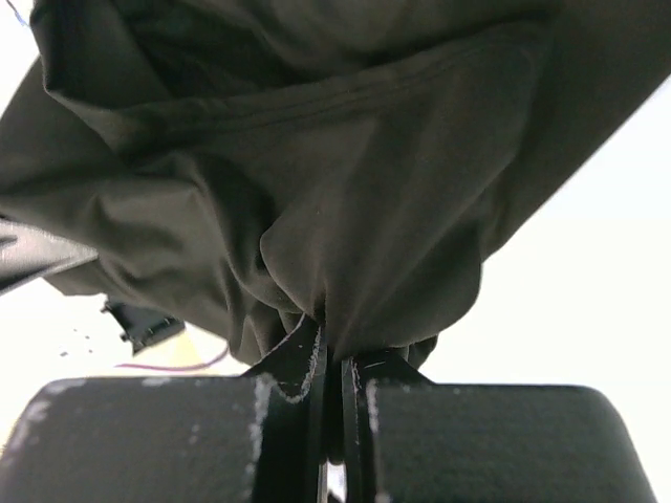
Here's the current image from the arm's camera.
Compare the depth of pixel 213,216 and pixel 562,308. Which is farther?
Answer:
pixel 562,308
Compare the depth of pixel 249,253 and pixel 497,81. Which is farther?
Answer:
pixel 249,253
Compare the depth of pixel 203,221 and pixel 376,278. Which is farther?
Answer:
pixel 203,221
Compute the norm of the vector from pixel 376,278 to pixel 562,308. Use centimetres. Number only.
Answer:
14.0
